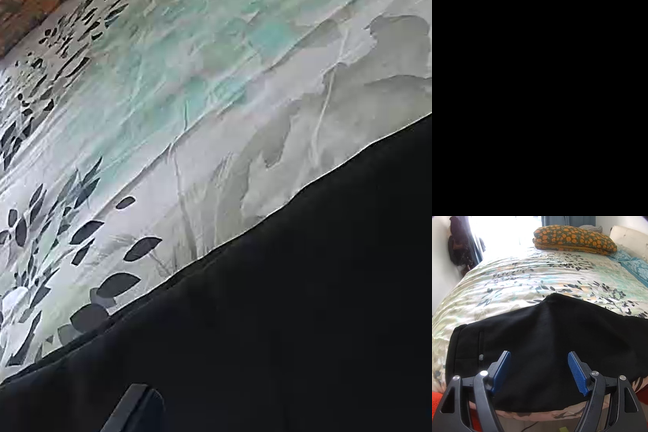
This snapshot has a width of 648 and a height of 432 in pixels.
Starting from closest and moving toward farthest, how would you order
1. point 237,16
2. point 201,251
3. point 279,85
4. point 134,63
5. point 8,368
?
point 201,251 → point 279,85 → point 8,368 → point 237,16 → point 134,63

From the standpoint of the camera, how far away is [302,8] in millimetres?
343

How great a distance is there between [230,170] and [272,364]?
0.420ft

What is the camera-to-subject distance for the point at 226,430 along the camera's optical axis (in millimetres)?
190

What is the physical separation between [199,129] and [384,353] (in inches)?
8.61

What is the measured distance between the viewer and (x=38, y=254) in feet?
1.373

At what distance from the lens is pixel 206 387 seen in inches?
8.15

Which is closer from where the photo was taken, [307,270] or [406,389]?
[406,389]

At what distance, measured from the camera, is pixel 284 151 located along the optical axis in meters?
0.260

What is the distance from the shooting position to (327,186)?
0.703 feet

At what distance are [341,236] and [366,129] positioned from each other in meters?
0.064

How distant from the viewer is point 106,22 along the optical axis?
69.7 centimetres

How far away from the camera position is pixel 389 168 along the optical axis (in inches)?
7.67

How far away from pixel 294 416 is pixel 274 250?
0.076 m

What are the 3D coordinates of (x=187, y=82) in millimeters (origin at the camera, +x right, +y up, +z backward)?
(-26, 111, -394)

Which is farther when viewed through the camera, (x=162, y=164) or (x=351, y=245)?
(x=162, y=164)

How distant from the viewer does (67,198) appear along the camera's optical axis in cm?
43.4

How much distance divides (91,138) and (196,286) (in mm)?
284

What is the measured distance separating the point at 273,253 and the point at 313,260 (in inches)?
0.89

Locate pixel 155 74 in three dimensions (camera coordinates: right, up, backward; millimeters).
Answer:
(-61, 135, -451)

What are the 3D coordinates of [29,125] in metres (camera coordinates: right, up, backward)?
(-0.271, 0.133, -0.656)

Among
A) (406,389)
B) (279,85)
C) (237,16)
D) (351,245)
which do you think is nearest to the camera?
(406,389)

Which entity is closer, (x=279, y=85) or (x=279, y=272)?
(x=279, y=272)
